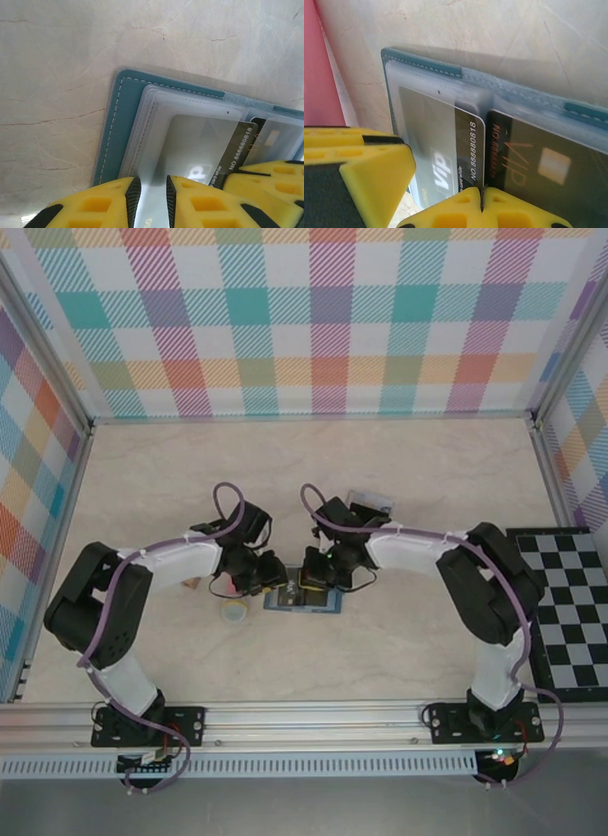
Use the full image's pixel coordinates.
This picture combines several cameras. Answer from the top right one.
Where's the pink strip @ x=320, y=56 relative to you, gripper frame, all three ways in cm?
10.7 cm to the left, 4.6 cm up, 7.9 cm forward
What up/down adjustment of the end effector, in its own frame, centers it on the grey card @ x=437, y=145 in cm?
1.5 cm up
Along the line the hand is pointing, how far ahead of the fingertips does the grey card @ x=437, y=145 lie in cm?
approximately 1.9 cm
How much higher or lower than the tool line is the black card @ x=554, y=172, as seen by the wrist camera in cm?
2.4 cm up
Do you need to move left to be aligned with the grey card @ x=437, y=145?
yes
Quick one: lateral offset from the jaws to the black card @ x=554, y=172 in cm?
2.4 cm to the right
